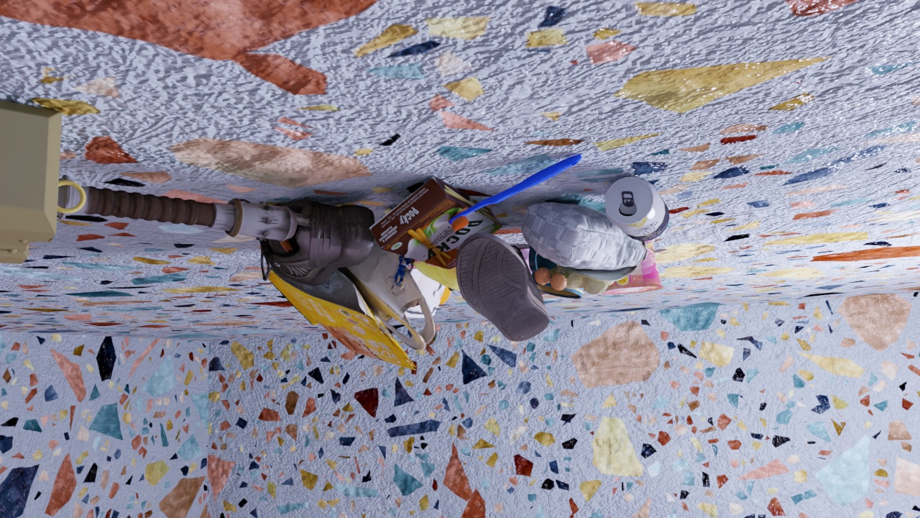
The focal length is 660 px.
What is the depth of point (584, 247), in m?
0.854
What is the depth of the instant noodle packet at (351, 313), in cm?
99.6
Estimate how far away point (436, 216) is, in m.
0.828
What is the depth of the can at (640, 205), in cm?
82.1
